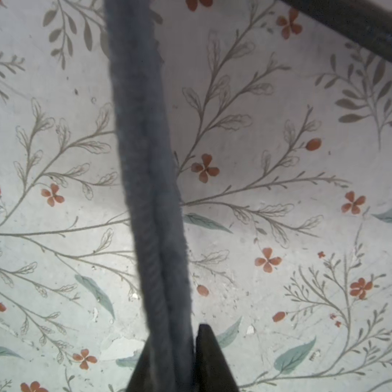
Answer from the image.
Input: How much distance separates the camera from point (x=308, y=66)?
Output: about 12.9 centimetres
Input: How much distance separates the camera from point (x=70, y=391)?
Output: about 16.2 centimetres
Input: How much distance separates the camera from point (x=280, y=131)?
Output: about 13.4 centimetres
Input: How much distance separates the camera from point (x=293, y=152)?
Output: about 13.7 centimetres
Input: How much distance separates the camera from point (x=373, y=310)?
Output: about 15.7 centimetres
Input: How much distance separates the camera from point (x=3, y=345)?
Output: about 15.4 centimetres
